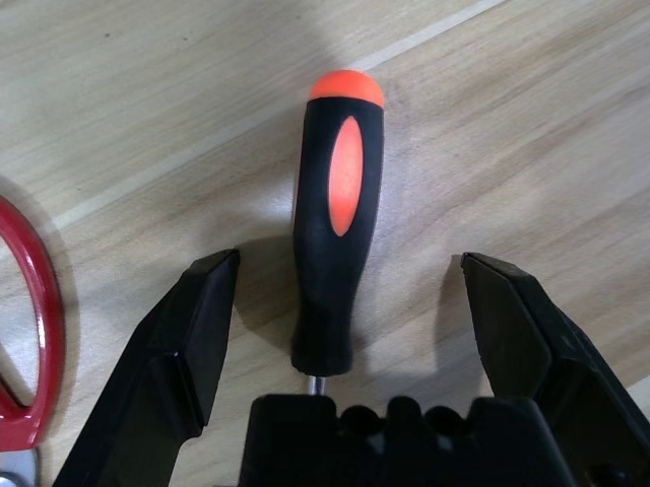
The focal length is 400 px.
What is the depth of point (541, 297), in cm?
9.0
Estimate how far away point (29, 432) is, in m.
0.12
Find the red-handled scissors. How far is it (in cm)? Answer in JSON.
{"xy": [23, 423], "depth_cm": 11.8}
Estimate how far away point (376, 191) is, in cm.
10.9
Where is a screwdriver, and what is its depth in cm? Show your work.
Pixel: (341, 154)
Endpoints: (294, 228), (371, 236)
Apparent span = √((371 − 294)² + (236 − 228)²) = 77 px
Actual span ≈ 2.1 cm
Distance = focal length × actual span ÷ apparent span = 400 × 2.1 ÷ 77 = 10.9 cm
